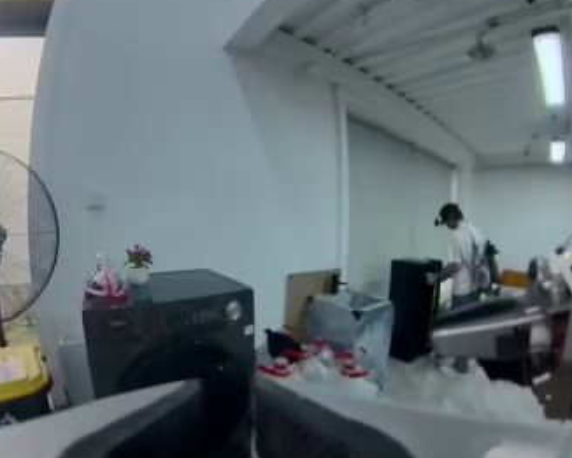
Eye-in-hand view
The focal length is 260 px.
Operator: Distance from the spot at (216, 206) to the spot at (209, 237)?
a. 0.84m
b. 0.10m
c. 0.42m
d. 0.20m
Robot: d
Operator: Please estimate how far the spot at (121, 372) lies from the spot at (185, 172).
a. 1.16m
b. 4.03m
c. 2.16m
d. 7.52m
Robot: a
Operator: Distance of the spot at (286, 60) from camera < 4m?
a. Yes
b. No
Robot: a
